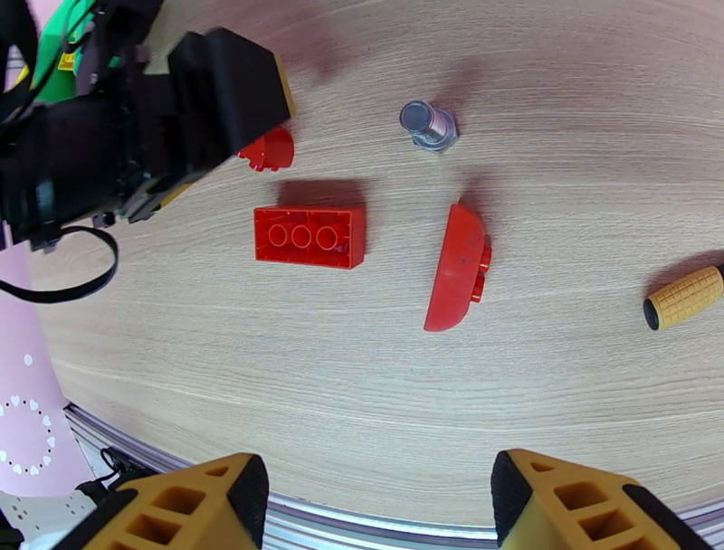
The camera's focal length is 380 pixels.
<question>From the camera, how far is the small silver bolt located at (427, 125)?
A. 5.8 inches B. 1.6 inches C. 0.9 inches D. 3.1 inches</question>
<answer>A. 5.8 inches</answer>
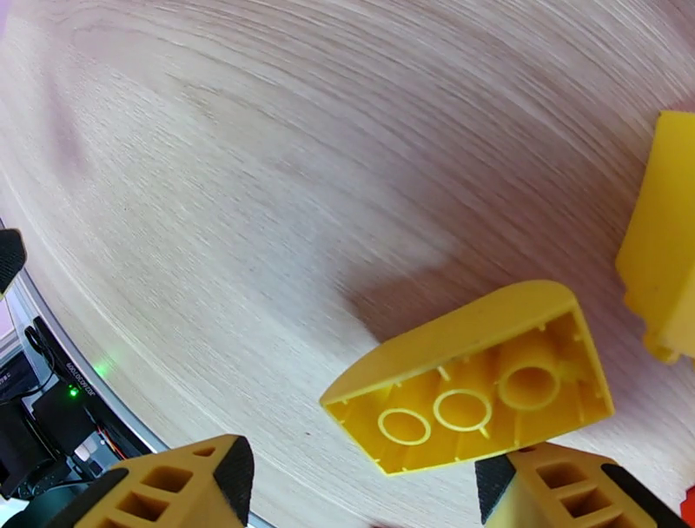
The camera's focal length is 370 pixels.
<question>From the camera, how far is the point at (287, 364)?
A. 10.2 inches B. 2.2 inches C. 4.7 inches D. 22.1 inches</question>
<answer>C. 4.7 inches</answer>
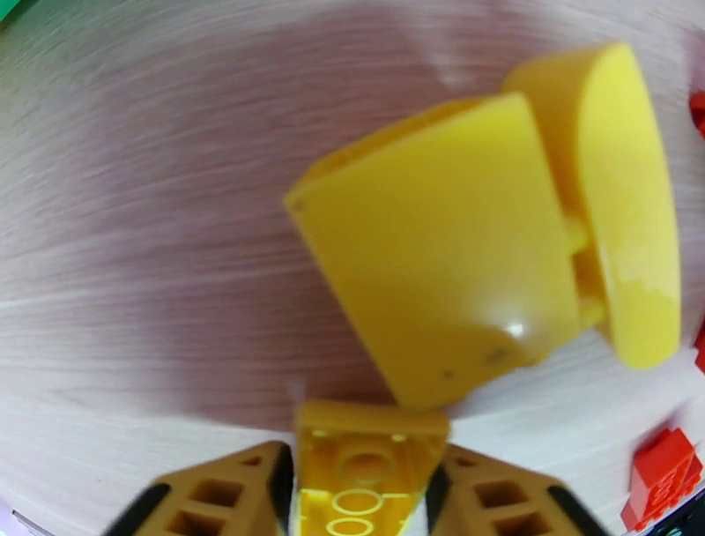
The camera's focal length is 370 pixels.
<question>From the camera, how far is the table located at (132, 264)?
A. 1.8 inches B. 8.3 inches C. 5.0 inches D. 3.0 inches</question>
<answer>D. 3.0 inches</answer>
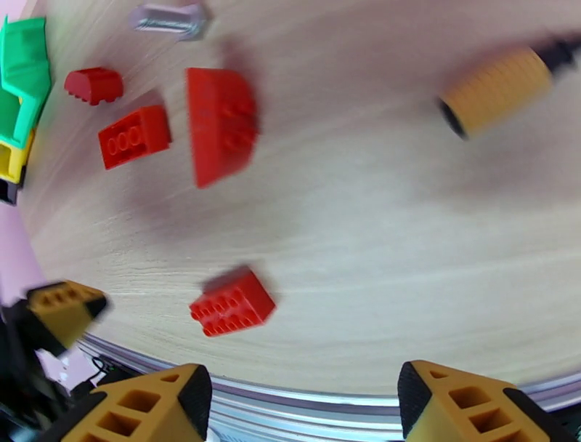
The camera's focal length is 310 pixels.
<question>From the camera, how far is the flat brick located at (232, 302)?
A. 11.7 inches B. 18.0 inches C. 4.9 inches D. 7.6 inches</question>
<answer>D. 7.6 inches</answer>
